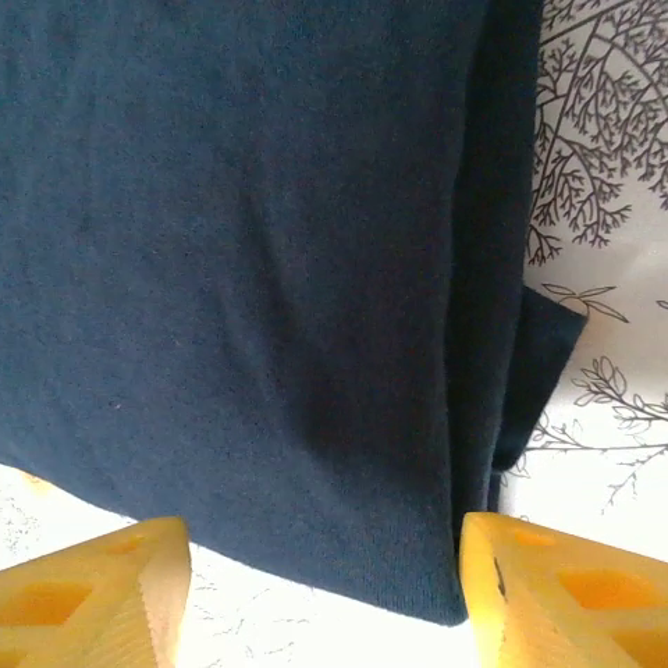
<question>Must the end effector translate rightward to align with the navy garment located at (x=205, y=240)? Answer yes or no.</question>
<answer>no</answer>
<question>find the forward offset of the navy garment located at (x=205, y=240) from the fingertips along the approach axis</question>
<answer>about 59mm</answer>
